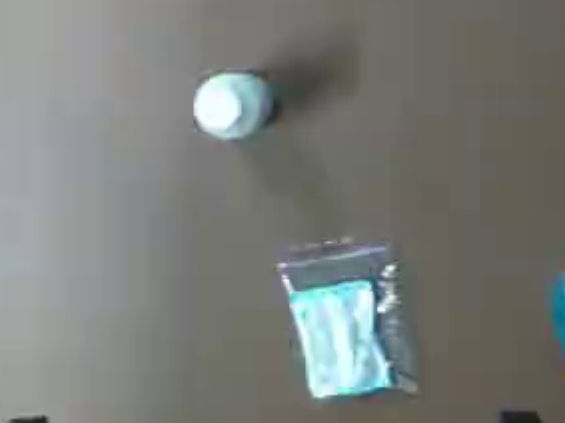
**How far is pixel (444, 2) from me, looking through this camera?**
Approximately 22.4 in.

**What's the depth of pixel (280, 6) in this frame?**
Approximately 23.0 in.

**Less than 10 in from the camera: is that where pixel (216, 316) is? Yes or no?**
No.

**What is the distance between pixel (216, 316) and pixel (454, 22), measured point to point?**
Approximately 11.7 in.

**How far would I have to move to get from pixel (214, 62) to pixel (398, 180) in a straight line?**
Approximately 6.7 in.

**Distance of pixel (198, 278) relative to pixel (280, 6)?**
Approximately 8.8 in.

